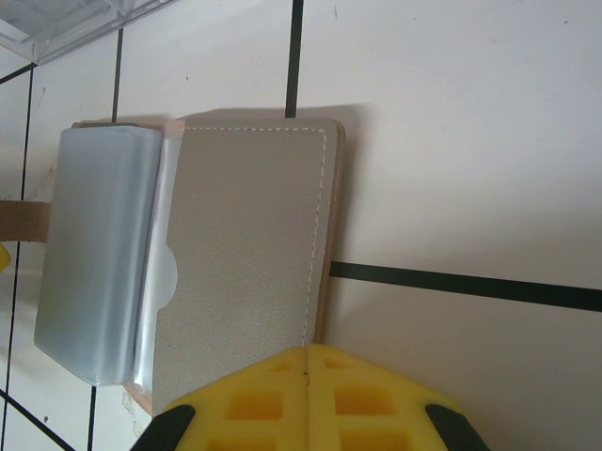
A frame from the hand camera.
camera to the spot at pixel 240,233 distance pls Approximately 10.6 cm.
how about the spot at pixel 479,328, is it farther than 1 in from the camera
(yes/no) Yes
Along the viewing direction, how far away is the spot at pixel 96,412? 16.2 cm or so.
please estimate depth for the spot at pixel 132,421 14.6 cm.
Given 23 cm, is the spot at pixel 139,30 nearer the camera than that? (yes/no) Yes
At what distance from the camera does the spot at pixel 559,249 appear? I'd say 7.0 cm.
